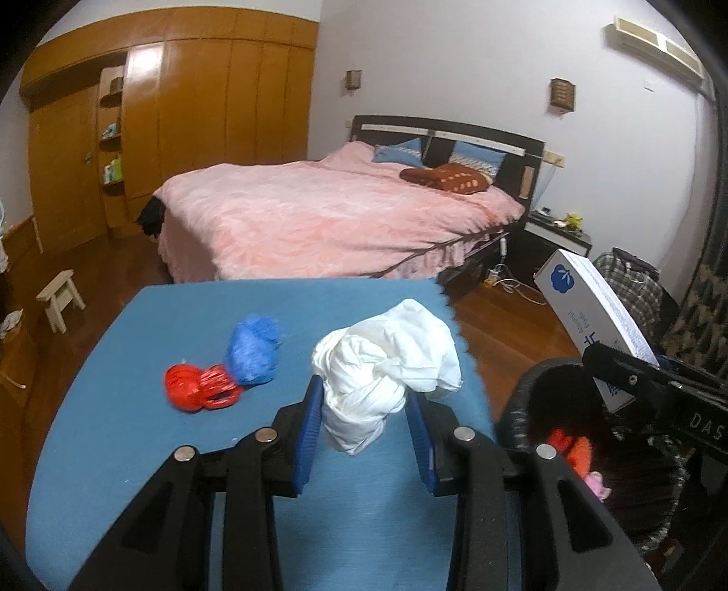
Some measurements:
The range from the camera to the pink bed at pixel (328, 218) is seventy-three centimetres.
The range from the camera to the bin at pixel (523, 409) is twenty-six centimetres.
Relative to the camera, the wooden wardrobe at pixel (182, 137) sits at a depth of one hundred ninety-four centimetres.
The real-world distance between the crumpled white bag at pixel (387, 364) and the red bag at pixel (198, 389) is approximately twenty-three centimetres.
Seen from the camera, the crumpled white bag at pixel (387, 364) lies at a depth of eleven centimetres.
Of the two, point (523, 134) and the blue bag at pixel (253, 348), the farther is point (523, 134).
